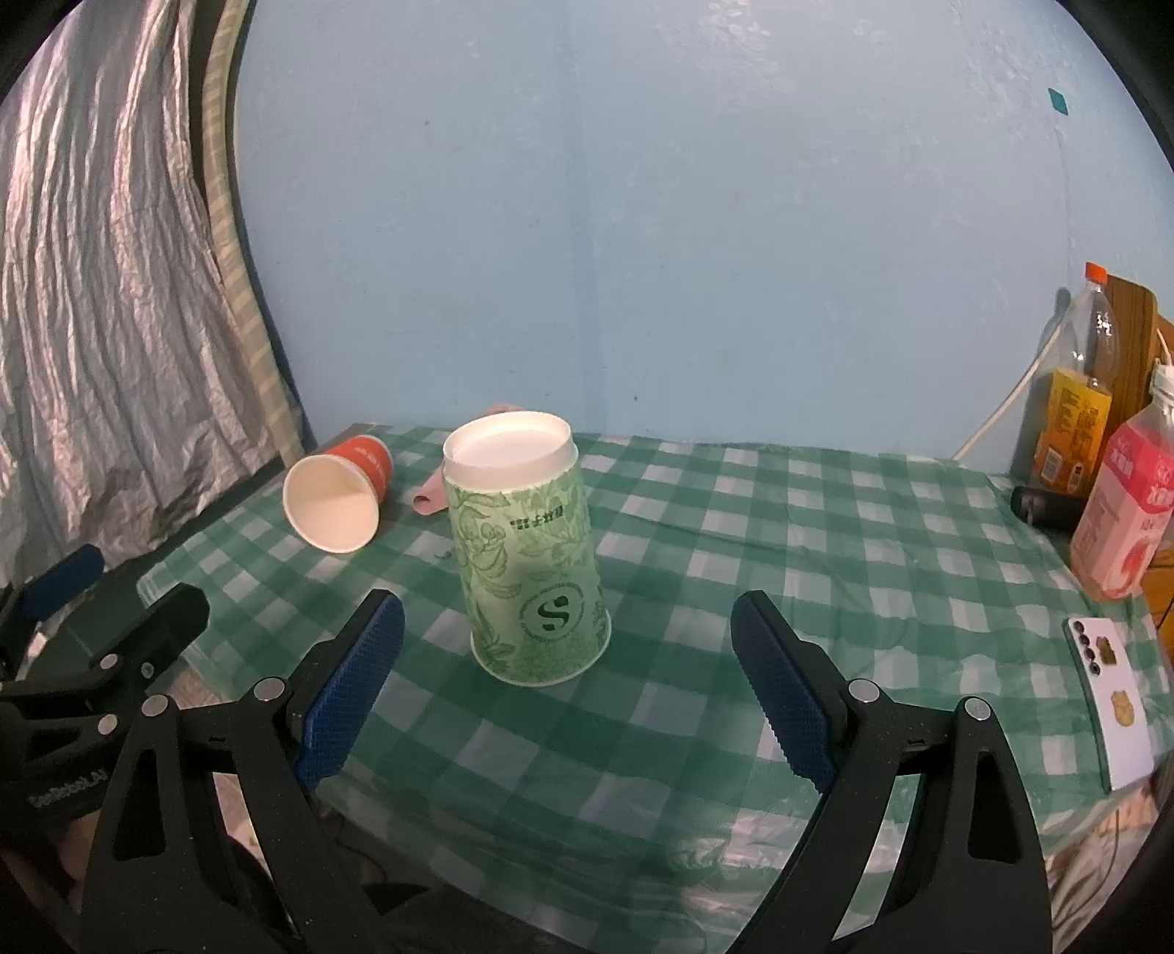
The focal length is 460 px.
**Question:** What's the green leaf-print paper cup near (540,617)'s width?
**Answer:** Around 6.4 cm across.

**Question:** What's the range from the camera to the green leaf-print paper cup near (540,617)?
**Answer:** 21.1 cm or so.

